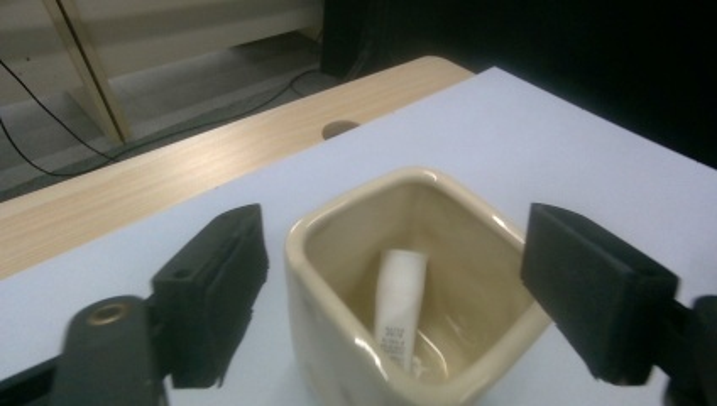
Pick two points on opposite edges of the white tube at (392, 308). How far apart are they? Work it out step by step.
Actual span ≈ 2.0 cm
Opposite edges: (376, 306), (418, 312)
Apparent span = sqrt((418 - 376)^2 + (312 - 306)^2) = 42 px
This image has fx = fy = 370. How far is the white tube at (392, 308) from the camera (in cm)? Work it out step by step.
Depth = focal length * actual span / apparent span = 370 * 2.0 / 42 = 17.6 cm
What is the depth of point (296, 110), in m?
0.416
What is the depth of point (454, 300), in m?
0.186
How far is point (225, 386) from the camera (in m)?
0.192
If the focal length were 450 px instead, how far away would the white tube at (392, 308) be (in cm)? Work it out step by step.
Depth = focal length * actual span / apparent span = 450 * 2.0 / 42 = 21.4 cm
